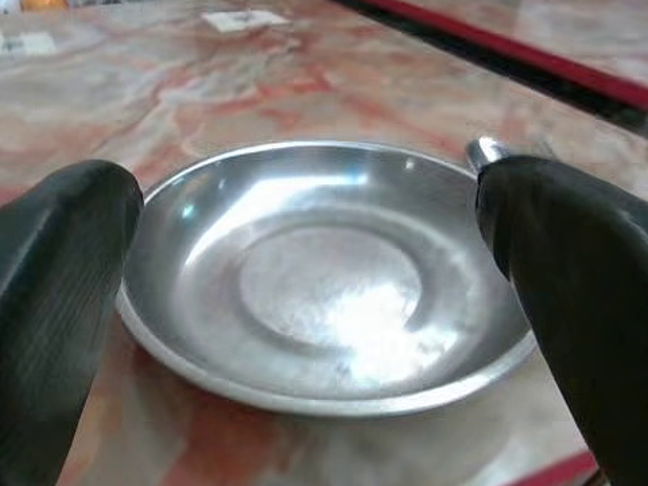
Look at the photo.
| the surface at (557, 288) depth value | 80 mm. |
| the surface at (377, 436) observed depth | 180 mm. |
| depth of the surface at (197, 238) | 246 mm. |
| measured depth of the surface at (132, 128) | 385 mm. |
